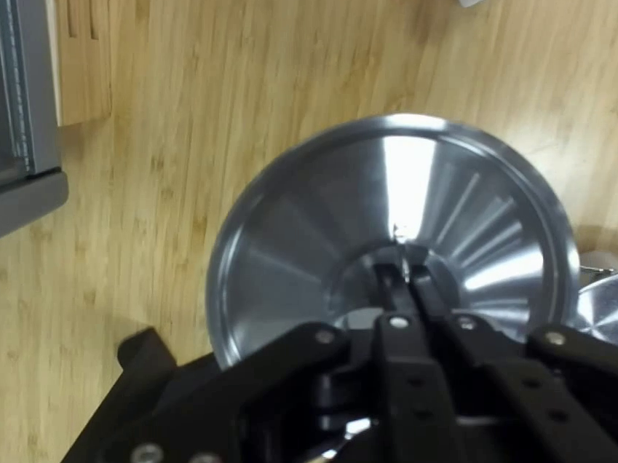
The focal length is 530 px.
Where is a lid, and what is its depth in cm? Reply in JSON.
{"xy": [405, 180], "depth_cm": 16.0}
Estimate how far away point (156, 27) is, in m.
0.312
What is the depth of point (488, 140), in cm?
16.0
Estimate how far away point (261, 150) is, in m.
0.329
